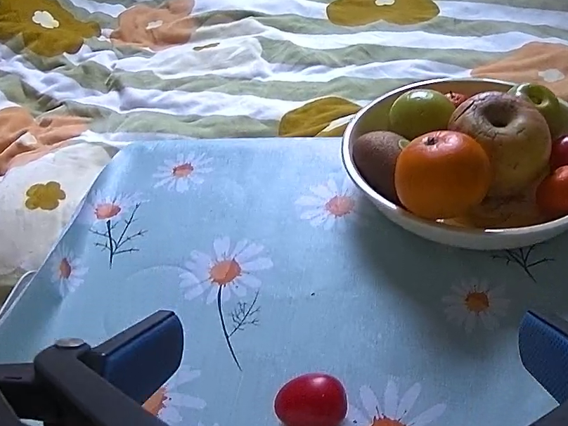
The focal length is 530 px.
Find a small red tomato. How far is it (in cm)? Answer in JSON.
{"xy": [309, 401], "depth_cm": 23.1}
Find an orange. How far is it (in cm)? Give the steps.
Pixel: (442, 173)
Edge pixels: (394, 174), (491, 174)
Apparent size = 491 − 394 = 97 px
Real size ≈ 5.6 cm
Depth = focal length × real size ÷ apparent size = 530 × 5.6 ÷ 97 = 30.6 cm
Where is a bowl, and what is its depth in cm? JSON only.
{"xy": [376, 116], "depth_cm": 41.2}
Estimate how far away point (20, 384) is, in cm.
8.3
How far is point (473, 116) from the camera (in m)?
0.332
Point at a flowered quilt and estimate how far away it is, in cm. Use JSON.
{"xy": [20, 90], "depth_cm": 94.4}
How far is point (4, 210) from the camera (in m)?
0.659
